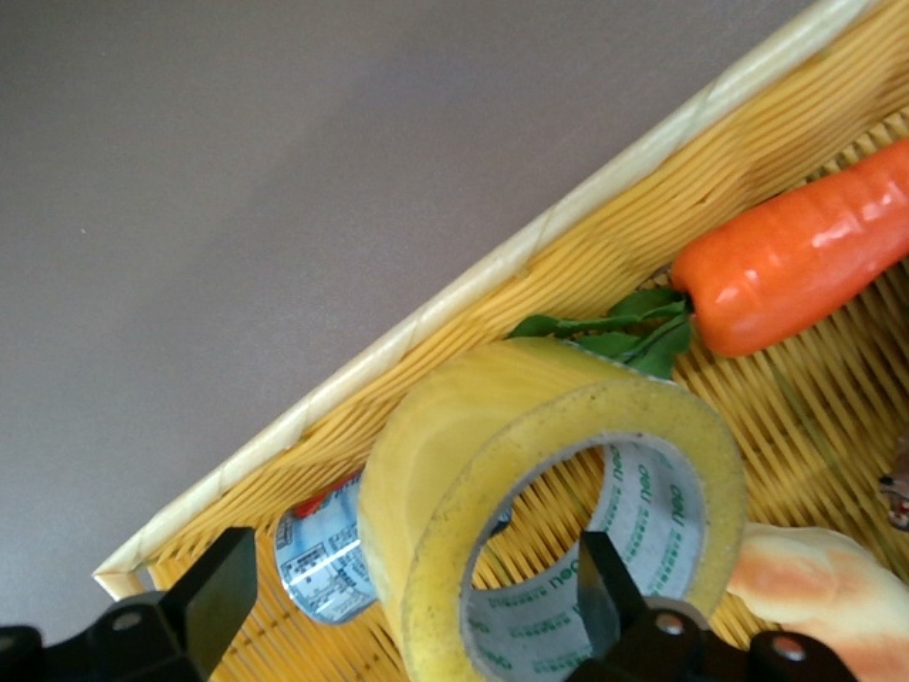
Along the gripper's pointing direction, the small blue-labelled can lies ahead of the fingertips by 2.4 centimeters.
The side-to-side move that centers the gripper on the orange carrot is 10.9 centimeters right.
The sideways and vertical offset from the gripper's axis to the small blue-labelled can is 3.7 centimeters left and 1.9 centimeters down.
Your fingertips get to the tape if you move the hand 1.4 centimeters right, 3.4 centimeters up and 3.1 centimeters back.
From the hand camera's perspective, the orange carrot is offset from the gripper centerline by 8.1 centimeters up.
